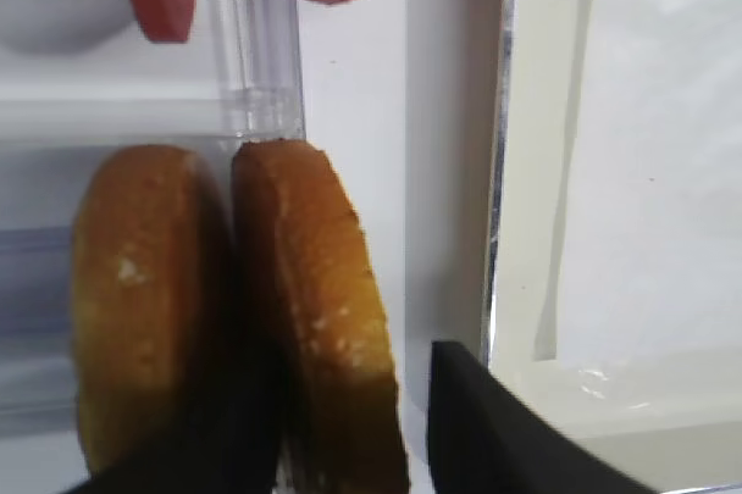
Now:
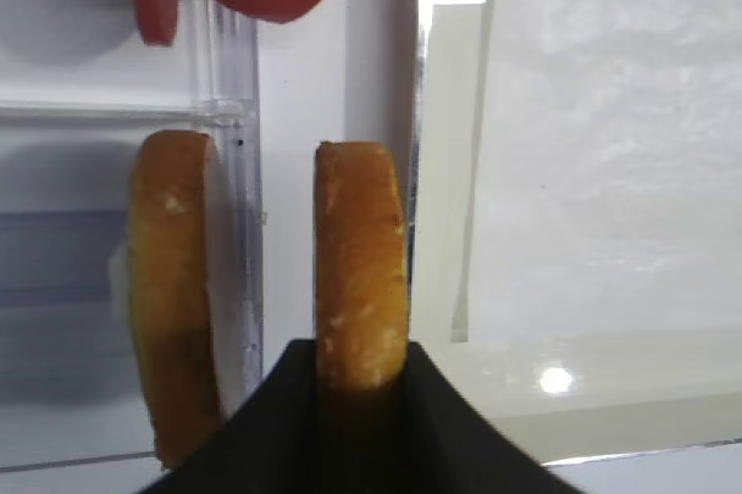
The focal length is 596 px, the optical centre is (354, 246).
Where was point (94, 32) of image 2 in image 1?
[96, 11]
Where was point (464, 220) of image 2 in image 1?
[554, 222]
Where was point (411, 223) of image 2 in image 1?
[493, 238]
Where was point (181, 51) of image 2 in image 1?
[204, 34]
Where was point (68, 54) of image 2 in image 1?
[67, 41]
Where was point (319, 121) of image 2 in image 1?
[376, 109]
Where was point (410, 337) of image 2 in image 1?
[485, 357]
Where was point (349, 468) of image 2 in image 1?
moved
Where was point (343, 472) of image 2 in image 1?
moved
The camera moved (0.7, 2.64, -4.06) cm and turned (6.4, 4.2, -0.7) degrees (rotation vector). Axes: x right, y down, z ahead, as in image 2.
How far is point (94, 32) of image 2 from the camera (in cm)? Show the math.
In image 1: (96, 11)
Lens distortion: small
With the camera's turn undone = (96, 11) rotated by (-6.4, -4.2, 0.7) degrees = (56, 75)
Shift in y = 75 - 32 = 43 px
Pixels from centre = 75 - 246 = -171 px
Depth = (focal length * move down - pixels from centre * move ahead) / shift = (596 * 2.64 - (-171) * (-4.06)) / 43 = (1573.44 - 694.26) / 43 = 879.18 / 43 = 20.4 cm
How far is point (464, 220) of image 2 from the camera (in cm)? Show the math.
In image 1: (554, 222)
Lens distortion: small
With the camera's turn undone = (554, 222) rotated by (-6.4, -4.2, 0.7) degrees = (507, 291)
Shift in y = 291 - 220 = 71 px
Pixels from centre = 291 - 246 = 45 px
Depth = (focal length * move down - pixels from centre * move ahead) / shift = (596 * 2.64 - 45 * (-4.06)) / 71 = (1573.44 - (-182.7)) / 71 = 1756.14 / 71 = 24.7 cm
